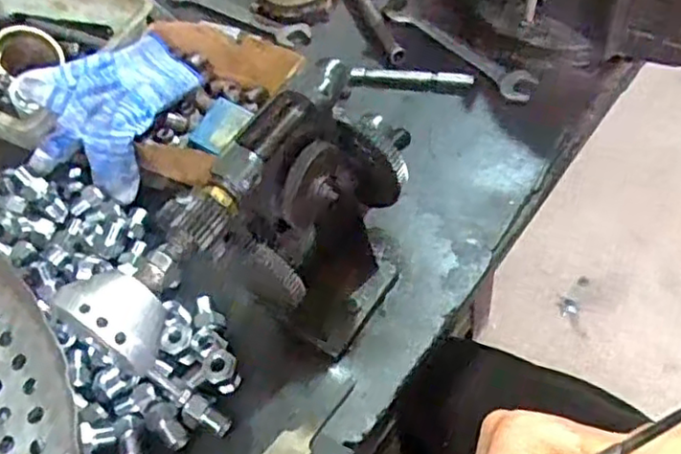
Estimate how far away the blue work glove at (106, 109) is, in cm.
56.1
